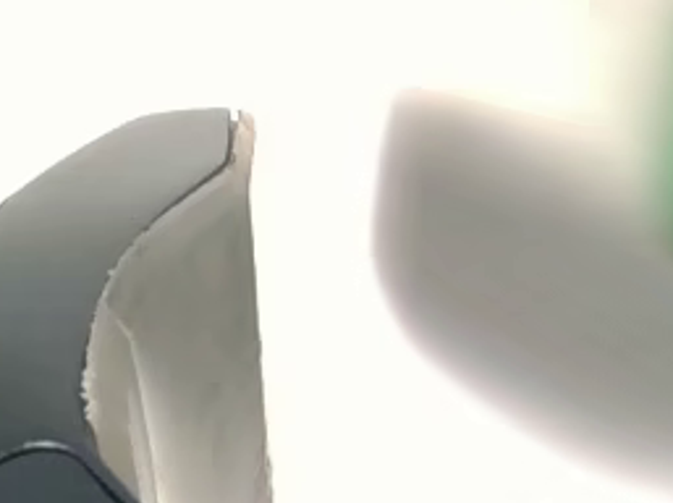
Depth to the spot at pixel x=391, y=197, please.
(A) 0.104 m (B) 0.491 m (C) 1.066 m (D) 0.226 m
(D)
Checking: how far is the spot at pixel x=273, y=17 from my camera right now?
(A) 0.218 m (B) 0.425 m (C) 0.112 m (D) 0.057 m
(A)
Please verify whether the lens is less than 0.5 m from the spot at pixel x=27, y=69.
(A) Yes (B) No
(A)
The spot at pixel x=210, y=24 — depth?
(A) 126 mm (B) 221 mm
(B)
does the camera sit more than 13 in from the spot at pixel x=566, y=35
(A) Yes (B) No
(B)
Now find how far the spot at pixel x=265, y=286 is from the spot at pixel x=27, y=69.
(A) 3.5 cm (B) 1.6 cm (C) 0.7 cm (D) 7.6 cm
(D)
